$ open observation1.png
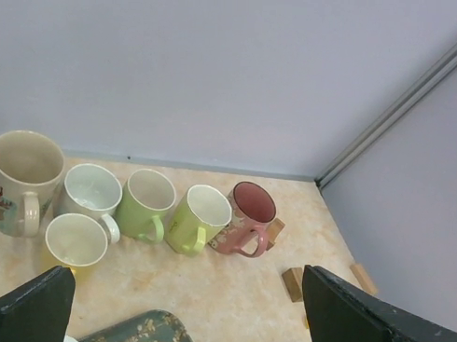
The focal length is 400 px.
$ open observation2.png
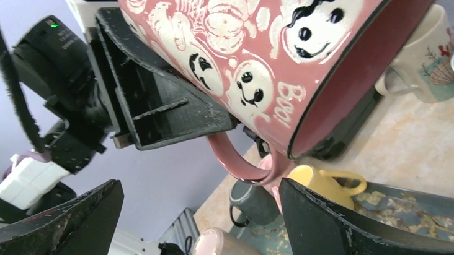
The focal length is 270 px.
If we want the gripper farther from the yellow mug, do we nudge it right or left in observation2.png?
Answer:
left
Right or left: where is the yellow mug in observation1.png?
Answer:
left
